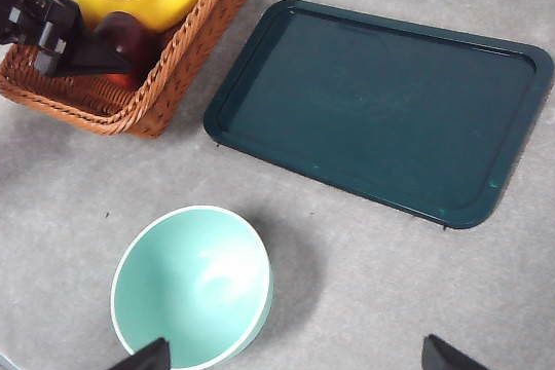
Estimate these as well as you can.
Would lifting the dark green tray at (380, 109) straight up in the picture leave it on the left side of the image?
=> no
As the camera sees it, are both 'the gripper isn't right of the plum' and 'the plum isn't left of the gripper' true?
=> no
From the camera's view, which side of the plum, left or right, is nearer to the gripper?
=> right
